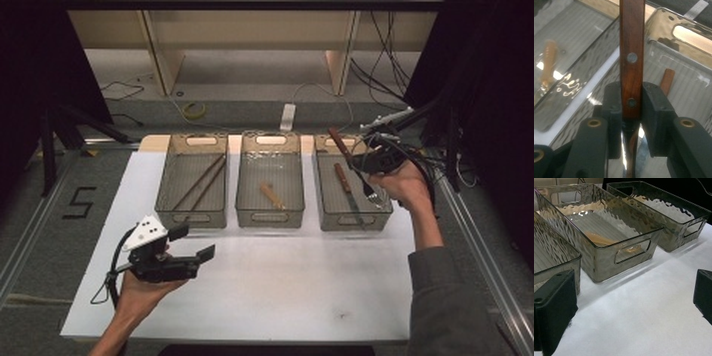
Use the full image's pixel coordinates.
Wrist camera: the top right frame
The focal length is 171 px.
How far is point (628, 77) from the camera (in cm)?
8.6
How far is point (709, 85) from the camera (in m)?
0.29
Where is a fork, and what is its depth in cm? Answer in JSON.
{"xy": [631, 48], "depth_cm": 8.4}
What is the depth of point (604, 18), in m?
0.35
